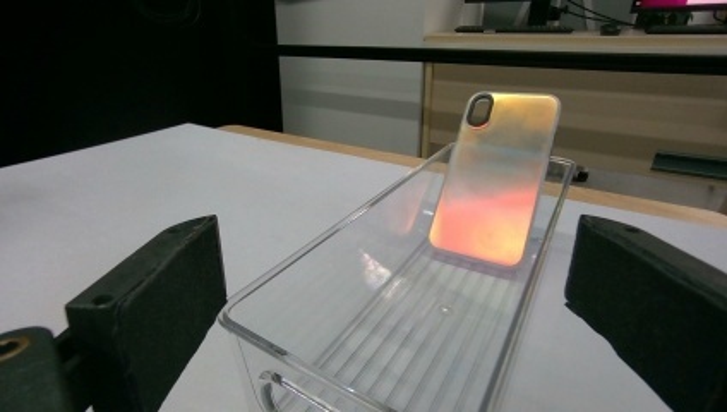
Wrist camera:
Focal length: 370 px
What depth would a depth sensor at the camera report for the phone?
Answer:
29.4 centimetres.
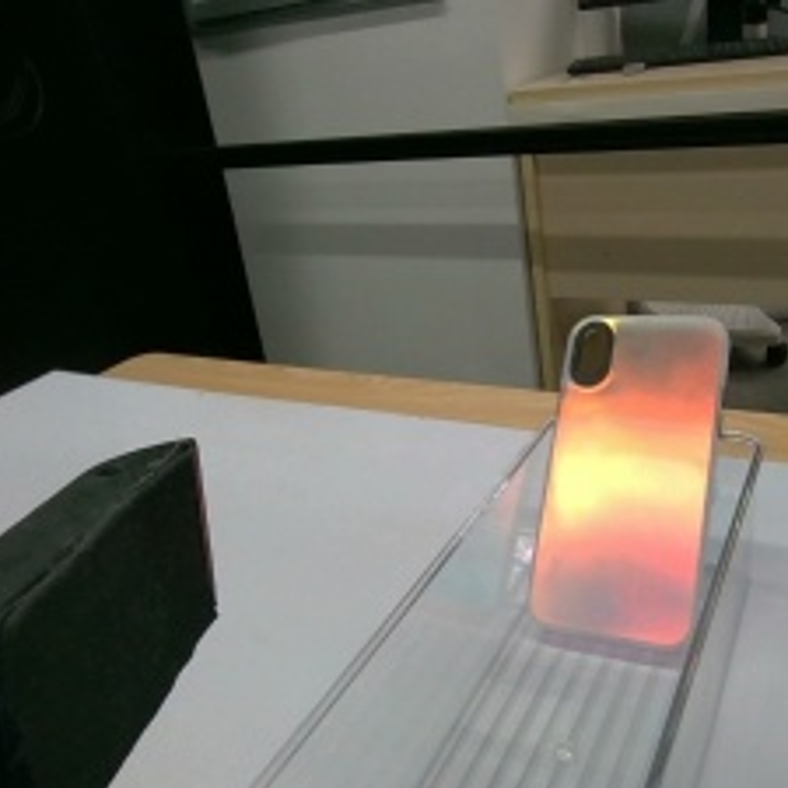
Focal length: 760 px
What depth would a depth sensor at the camera report for the phone?
Answer:
32.6 centimetres.
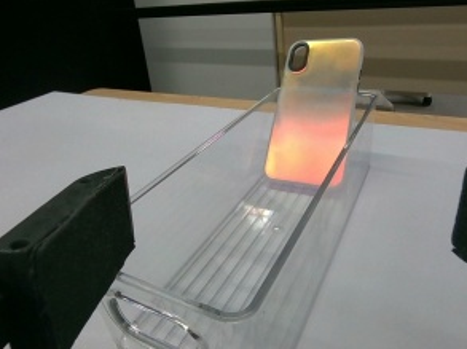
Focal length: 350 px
What depth would a depth sensor at the camera report for the phone?
Answer:
32.6 centimetres.
